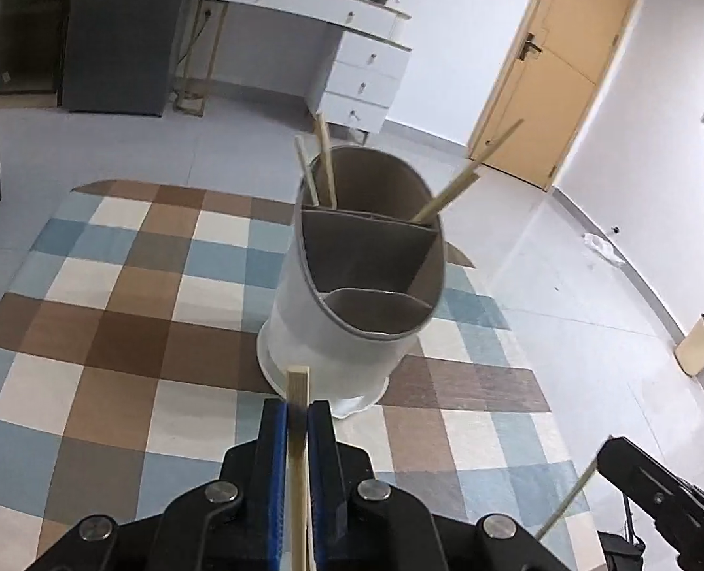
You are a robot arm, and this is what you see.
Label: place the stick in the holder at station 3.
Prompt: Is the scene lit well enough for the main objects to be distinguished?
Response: Yes, the scene is lit well enough for the main objects to be clearly distinguished.

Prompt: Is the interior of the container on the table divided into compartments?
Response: Yes, the interior of the container is divided into compartments.

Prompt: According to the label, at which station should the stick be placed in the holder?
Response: Station 3.

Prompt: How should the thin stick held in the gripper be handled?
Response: It should be held with a gentle but steady grip so that it neither snaps nor slips.

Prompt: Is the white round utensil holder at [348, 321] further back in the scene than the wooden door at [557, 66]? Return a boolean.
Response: False

